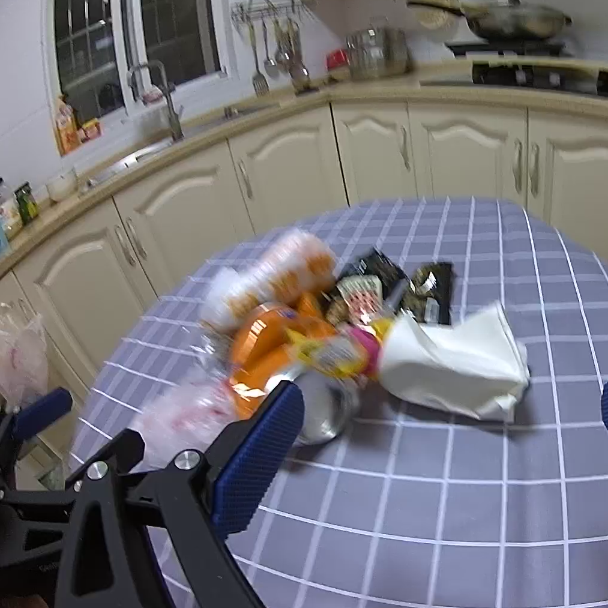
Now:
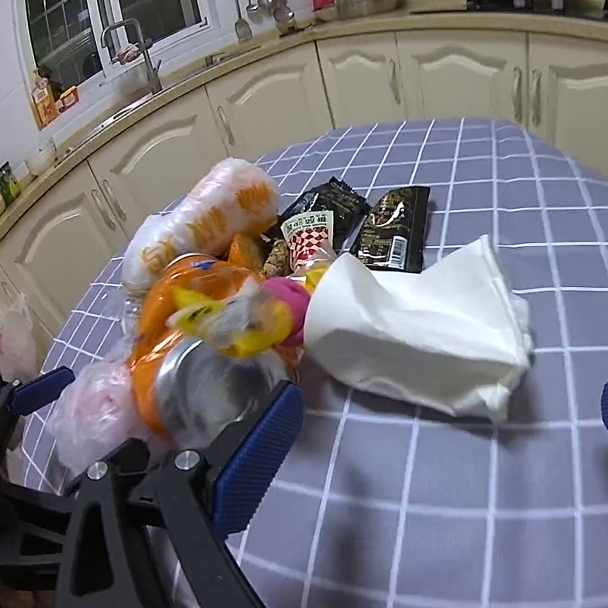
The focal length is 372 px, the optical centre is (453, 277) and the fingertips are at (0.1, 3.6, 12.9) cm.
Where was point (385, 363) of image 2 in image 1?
[434, 384]
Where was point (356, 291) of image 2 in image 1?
[416, 337]
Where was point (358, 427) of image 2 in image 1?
[410, 430]
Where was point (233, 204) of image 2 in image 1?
[305, 269]
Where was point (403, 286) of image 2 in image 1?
[441, 335]
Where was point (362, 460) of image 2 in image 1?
[413, 455]
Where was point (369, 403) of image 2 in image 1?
[417, 413]
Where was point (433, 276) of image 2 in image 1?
[464, 329]
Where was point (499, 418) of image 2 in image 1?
[509, 419]
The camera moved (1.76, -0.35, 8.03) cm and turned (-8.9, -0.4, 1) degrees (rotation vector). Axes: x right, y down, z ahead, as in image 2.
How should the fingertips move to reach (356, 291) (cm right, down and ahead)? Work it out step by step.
Match in image 1: (416, 337)
Lens distortion: small
With the camera's turn undone = (416, 337) rotated by (8.9, 0.4, -1) degrees = (420, 279)
Shift in x = 420 - 356 = 64 px
Pixels from centre = 420 - 453 = -33 px
Depth = (focal length × move right - pixels from centre × move ahead) / shift = (372 × 1.76 - (-33) × 8.03) / 64 = (654.72 - (-264.99)) / 64 = 919.71 / 64 = 14.4 cm
Right of the camera = (x - centre x) × depth / focal length = (356 - 453) × 14.4 / 372 = -3.8 cm
Down from the camera = (y - centre y) × depth / focal length = (291 - 277) × 14.4 / 372 = 0.5 cm
From the fingertips = (right, down, depth) - fingertips = (-3.8, 0.5, 14.4) - (0.1, 3.6, 12.9) = (-3.9, -3.1, 1.5) cm
Between the fingers? no
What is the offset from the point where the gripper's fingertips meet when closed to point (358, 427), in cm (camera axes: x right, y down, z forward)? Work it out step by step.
Match in image 1: (410, 430)
Lens distortion: large, but it has little effect on this depth
With the camera's turn undone = (410, 430) rotated by (8.9, 0.4, -1) degrees = (417, 367)
Shift in y = 367 - 427 = -60 px
Pixels from centre = 367 - 277 = 90 px
Depth = (focal length × move down - pixels from centre × move ahead) / shift = (372 × (-0.35) - 90 × 8.03) / (-60) = (-130.2 - 722.7) / (-60) = -852.9 / (-60) = 14.2 cm
Right of the camera ≈ -3.9 cm
Down from the camera ≈ 6.2 cm
From the fingertips = (right, down, depth) - fingertips = (-3.9, 6.2, 14.2) - (0.1, 3.6, 12.9) = (-4.0, 2.6, 1.3) cm
Between the fingers? no
